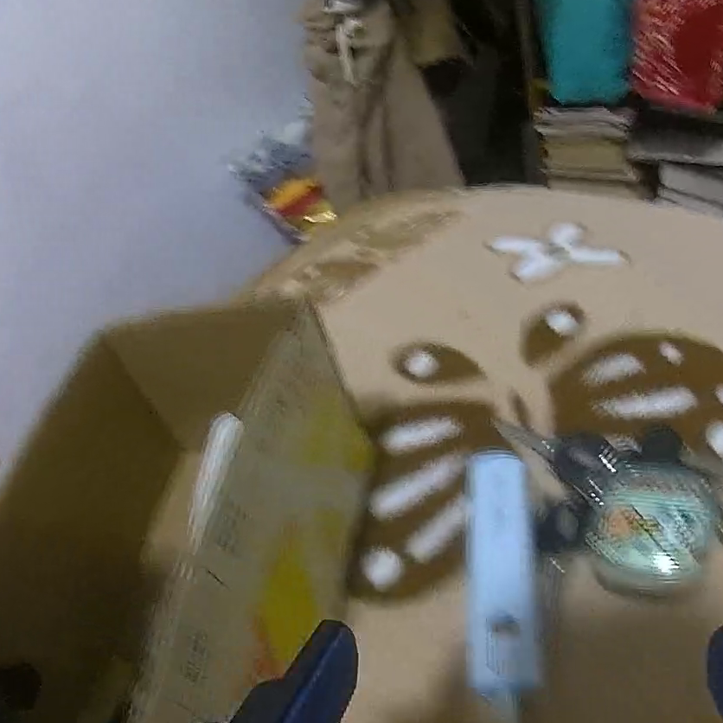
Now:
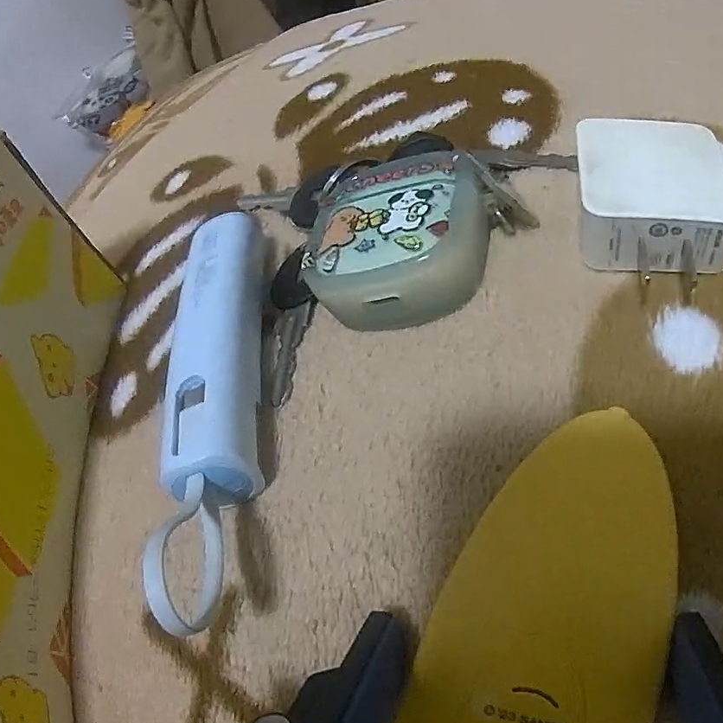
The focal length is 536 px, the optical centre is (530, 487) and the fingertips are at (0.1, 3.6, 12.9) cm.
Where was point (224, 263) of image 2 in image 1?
[517, 514]
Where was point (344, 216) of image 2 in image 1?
[623, 512]
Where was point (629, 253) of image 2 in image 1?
out of view
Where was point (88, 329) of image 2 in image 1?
[351, 497]
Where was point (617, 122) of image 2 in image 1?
out of view
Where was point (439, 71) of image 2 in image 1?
[666, 343]
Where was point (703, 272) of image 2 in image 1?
out of view
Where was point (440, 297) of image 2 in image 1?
[680, 593]
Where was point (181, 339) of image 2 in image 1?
[483, 570]
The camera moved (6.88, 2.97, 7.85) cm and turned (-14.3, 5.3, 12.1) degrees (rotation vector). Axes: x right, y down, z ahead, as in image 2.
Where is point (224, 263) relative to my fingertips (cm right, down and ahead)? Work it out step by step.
Match in image 1: (517, 514)
Lens distortion: too large to triangulate
Depth ≈ 14.0 cm
Right of the camera ≈ -9.8 cm
Down from the camera ≈ -7.2 cm
From the fingertips = (right, down, depth) − fingertips = (-9.8, -7.2, 14.0) − (0.1, 3.6, 12.9) = (-9.9, -10.8, 1.1) cm
Between the fingers? no
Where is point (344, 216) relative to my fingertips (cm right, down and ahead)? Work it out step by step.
Match in image 1: (623, 512)
Lens distortion: too large to triangulate
Depth ≈ 13.6 cm
Right of the camera ≈ -5.5 cm
Down from the camera ≈ -8.0 cm
From the fingertips = (right, down, depth) − fingertips = (-5.5, -8.0, 13.6) − (0.1, 3.6, 12.9) = (-5.6, -11.6, 0.7) cm
Between the fingers? no
